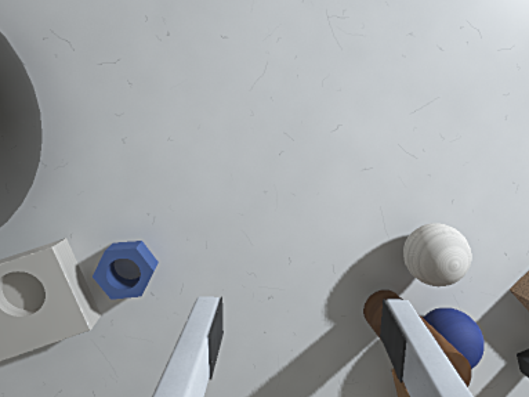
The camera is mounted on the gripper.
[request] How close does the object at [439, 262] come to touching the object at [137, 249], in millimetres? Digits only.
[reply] 167
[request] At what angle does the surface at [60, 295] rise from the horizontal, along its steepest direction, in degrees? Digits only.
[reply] 0
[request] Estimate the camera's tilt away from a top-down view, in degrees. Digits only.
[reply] 11
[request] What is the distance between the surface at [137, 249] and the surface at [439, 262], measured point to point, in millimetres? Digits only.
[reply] 190
